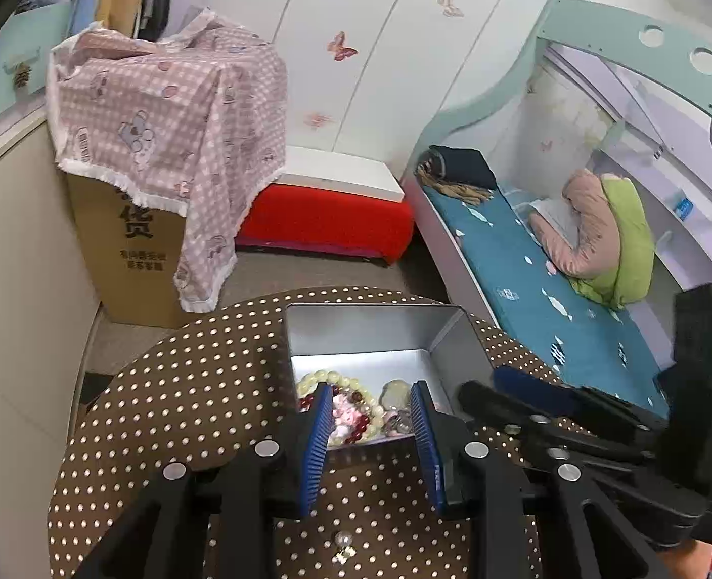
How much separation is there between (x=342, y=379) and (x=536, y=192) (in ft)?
6.431

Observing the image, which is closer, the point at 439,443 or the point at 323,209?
the point at 439,443

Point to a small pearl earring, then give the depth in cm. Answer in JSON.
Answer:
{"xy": [344, 545], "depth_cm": 15.0}

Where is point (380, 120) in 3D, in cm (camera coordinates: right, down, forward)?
(10.0, -78.7, 129.7)

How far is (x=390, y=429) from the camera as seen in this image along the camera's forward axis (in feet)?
0.709

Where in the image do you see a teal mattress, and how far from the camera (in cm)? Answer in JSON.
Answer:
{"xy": [550, 297], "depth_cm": 103.2}

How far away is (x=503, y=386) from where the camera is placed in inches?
7.00

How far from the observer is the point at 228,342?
237 millimetres

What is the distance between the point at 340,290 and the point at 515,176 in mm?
1725

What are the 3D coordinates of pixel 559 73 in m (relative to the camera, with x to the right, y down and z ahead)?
(1.029, -1.171, 1.079)

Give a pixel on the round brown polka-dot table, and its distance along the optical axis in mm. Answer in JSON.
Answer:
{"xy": [196, 394], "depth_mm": 197}

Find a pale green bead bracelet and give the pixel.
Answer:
[332, 378]

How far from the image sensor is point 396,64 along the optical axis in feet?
3.576

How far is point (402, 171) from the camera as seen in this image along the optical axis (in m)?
1.520

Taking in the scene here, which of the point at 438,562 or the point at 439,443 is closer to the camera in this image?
the point at 439,443

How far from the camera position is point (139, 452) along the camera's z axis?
15.2 centimetres

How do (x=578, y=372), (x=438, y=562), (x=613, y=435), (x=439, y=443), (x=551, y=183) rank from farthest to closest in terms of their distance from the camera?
(x=551, y=183) → (x=578, y=372) → (x=438, y=562) → (x=613, y=435) → (x=439, y=443)

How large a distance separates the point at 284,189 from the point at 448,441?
114.7 cm

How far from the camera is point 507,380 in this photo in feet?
0.580

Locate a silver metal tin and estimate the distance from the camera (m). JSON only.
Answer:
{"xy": [373, 330], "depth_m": 0.240}

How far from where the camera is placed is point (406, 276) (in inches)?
60.16

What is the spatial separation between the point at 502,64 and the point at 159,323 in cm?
181.7

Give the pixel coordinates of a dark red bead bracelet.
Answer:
(308, 402)
